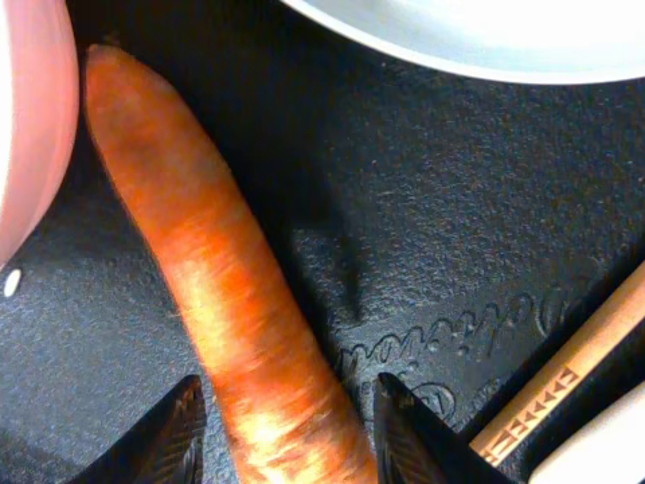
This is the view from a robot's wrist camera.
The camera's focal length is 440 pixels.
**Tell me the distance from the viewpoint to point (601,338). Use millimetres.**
about 112 millimetres

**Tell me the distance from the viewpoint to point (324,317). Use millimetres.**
about 111 millimetres

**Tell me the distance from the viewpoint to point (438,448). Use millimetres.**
about 64 millimetres

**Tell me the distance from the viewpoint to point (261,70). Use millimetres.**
about 94 millimetres

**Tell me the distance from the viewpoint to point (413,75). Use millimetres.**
about 98 millimetres

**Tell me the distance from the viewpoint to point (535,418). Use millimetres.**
about 115 millimetres

